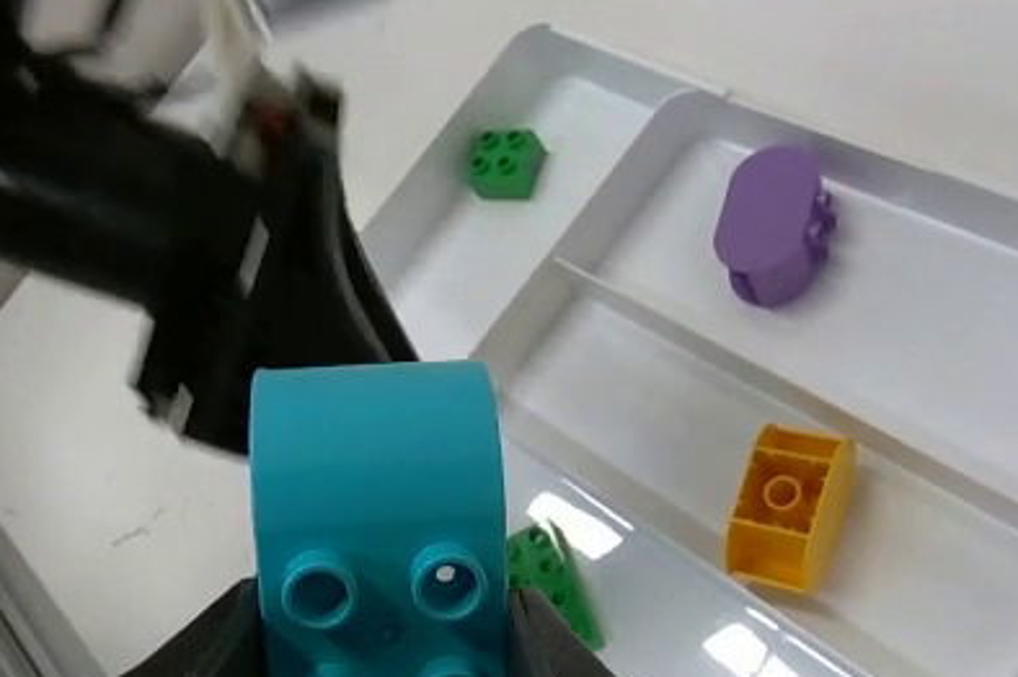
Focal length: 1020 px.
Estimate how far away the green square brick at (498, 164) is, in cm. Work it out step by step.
Actual span ≈ 4.0 cm
Edges: (468, 164), (541, 164)
Apparent span = 541 - 468 = 73 px
Distance = focal length · actual span / apparent span = 1020 · 4.0 / 73 = 55.9 cm
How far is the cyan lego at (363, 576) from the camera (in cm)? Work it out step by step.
Actual span ≈ 3.1 cm
Edges: (260, 583), (505, 567)
Apparent span = √((505 - 260)² + (583 - 567)²) = 246 px
Distance = focal length · actual span / apparent span = 1020 · 3.1 / 246 = 12.9 cm
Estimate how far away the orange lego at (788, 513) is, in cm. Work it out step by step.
Actual span ≈ 6.3 cm
Edges: (768, 583), (813, 432)
Apparent span = √((813 - 768)² + (583 - 432)²) = 158 px
Distance = focal length · actual span / apparent span = 1020 · 6.3 / 158 = 40.7 cm
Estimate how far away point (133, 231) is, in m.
0.272
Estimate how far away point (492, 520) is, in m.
0.129
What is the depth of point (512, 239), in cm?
54.3
